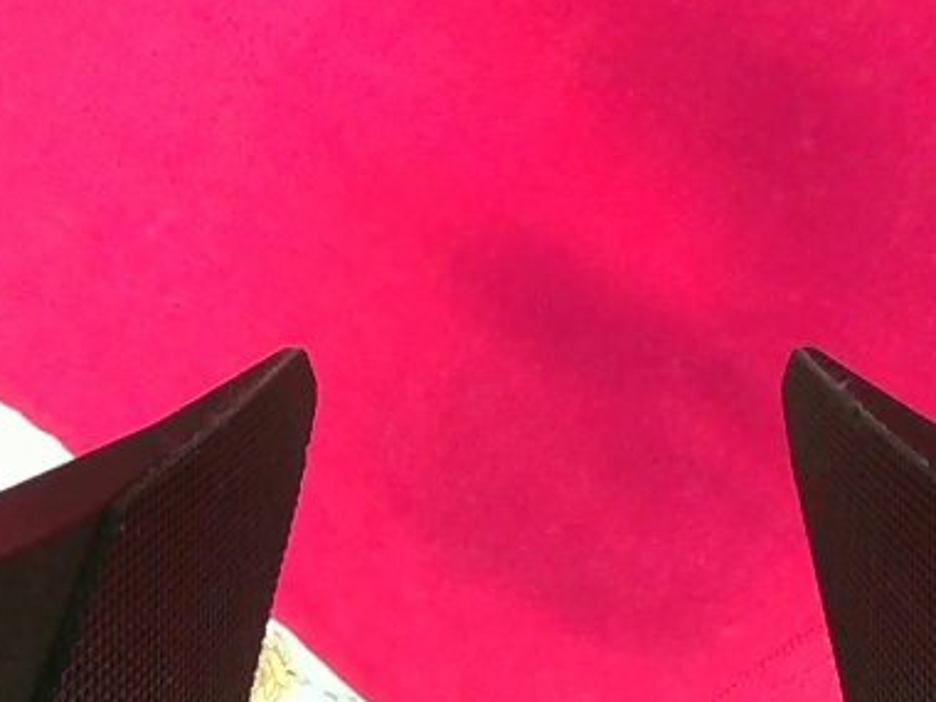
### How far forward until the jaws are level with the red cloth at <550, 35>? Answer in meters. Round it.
0.08 m

